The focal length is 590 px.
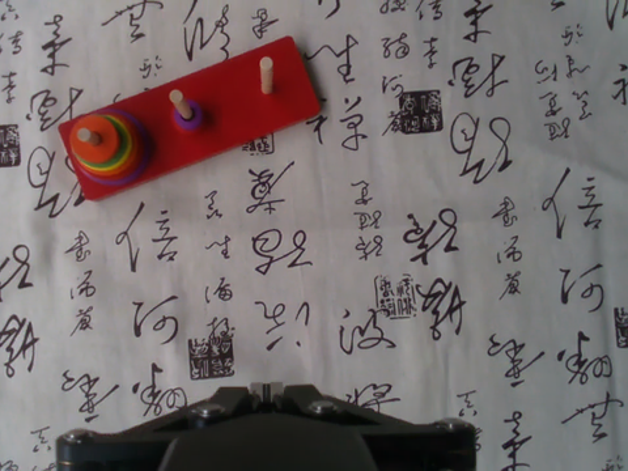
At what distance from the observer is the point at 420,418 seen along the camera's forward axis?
1.389 feet

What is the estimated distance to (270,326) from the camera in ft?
1.375

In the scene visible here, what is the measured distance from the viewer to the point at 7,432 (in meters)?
0.406

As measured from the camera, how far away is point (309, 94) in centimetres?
41.6

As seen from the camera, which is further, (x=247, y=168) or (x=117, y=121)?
(x=247, y=168)

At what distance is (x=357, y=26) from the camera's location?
430 millimetres

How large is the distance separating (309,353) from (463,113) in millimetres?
205

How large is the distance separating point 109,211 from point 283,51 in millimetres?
168

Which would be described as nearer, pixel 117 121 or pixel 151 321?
pixel 117 121

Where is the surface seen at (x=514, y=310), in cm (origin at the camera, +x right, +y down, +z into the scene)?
(14.1, 5.3, 42.9)

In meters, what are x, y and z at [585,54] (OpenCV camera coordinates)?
(0.195, -0.130, 0.439)

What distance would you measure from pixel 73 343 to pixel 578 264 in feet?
1.186

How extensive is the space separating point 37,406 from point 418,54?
36.9 cm

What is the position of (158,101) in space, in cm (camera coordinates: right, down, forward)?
(-10.9, -9.5, 41.0)

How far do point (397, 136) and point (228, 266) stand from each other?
0.153m

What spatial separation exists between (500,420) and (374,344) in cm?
10.2

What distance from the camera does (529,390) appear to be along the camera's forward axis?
0.428m

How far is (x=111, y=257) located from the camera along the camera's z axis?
0.416 m

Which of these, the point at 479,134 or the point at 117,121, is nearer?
the point at 117,121

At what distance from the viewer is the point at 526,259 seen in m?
0.431

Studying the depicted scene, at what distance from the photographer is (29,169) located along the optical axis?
1.354 ft
